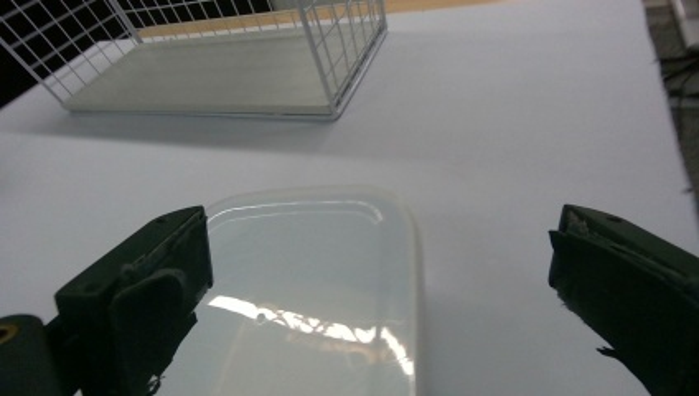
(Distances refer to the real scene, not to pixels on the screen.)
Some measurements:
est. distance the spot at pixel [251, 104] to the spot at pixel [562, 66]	0.271 m
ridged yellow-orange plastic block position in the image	not found
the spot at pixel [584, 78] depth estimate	0.273 m
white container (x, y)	[314, 289]
